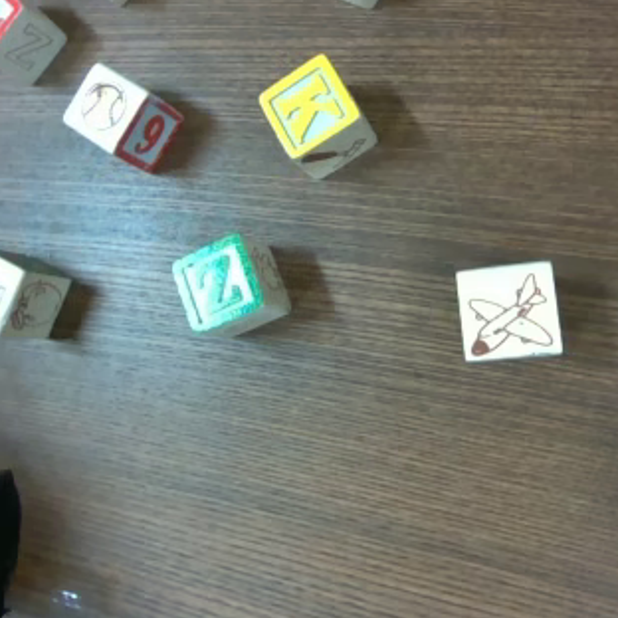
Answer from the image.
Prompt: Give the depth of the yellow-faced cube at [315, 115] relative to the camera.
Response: 22.9 centimetres

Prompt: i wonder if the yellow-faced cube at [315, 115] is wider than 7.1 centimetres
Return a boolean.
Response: False

